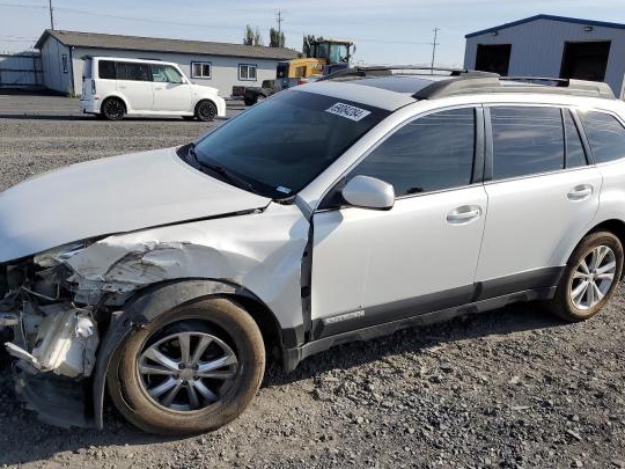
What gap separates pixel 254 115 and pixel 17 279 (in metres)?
2.10

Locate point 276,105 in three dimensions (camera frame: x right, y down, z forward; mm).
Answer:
(-265, -937, 4274)

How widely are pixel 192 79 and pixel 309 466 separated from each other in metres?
40.2

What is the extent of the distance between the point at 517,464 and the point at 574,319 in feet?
6.62

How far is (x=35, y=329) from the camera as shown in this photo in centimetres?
283

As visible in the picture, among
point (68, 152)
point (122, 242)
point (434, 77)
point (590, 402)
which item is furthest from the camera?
point (68, 152)

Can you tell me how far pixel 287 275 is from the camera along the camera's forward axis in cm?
307

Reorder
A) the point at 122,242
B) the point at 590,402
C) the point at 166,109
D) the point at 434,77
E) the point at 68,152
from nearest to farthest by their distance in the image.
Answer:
the point at 122,242
the point at 590,402
the point at 434,77
the point at 68,152
the point at 166,109

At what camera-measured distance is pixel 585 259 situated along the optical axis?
4.49 meters

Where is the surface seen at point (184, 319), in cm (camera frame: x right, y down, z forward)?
(-63, 42, 289)

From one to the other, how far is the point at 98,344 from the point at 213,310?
0.55m

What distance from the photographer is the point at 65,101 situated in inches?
1203

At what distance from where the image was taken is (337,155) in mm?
3376

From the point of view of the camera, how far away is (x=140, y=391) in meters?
2.89

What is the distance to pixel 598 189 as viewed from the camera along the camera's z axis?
169 inches

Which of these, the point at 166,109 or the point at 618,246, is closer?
the point at 618,246

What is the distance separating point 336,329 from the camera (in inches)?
132

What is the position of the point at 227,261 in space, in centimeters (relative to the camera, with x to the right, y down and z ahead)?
(-42, 13, 291)

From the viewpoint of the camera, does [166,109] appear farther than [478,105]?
Yes

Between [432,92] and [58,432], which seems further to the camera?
[432,92]

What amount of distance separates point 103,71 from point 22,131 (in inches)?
186

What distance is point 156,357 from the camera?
2.91 metres

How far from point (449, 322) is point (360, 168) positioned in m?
1.82
